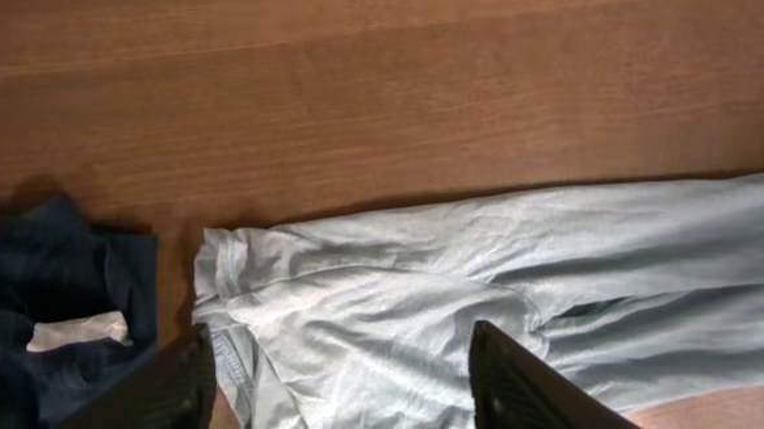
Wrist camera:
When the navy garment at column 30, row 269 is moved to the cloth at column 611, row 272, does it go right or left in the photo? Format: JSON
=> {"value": "right"}
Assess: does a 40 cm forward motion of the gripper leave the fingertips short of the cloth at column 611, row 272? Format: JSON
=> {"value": false}
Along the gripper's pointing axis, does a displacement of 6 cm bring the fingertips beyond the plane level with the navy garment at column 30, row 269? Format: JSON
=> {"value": false}
